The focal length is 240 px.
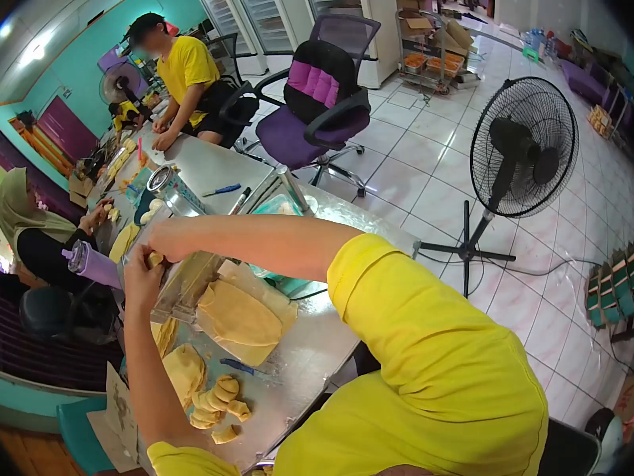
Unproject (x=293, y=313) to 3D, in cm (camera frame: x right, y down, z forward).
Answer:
(-4.8, 15.6, 48.6)

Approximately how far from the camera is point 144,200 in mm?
666

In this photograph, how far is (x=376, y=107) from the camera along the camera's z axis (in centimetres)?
160.8

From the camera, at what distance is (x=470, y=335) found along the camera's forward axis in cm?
12.8

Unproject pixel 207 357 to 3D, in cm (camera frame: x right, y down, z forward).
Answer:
(-25.9, 28.0, 48.3)

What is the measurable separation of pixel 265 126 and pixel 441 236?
1030 mm

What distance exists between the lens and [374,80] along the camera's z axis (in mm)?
1604

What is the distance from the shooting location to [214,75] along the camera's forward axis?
950mm

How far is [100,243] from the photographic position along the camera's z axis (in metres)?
0.780

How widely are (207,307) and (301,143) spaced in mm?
758

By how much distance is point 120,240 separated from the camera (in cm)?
69.1

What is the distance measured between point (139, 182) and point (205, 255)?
65.0 cm

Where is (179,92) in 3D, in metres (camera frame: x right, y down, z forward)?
(-0.696, -0.741, 0.931)

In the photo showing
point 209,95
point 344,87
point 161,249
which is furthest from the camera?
point 209,95

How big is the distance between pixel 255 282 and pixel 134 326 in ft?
0.872

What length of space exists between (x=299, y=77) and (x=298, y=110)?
0.563 feet

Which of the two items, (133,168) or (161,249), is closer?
(161,249)

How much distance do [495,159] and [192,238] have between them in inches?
31.85

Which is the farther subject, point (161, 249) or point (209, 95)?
point (209, 95)

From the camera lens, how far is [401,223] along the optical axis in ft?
3.868

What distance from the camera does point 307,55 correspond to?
0.882 m

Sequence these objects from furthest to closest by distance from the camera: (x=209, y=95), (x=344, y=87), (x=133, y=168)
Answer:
(x=209, y=95), (x=133, y=168), (x=344, y=87)
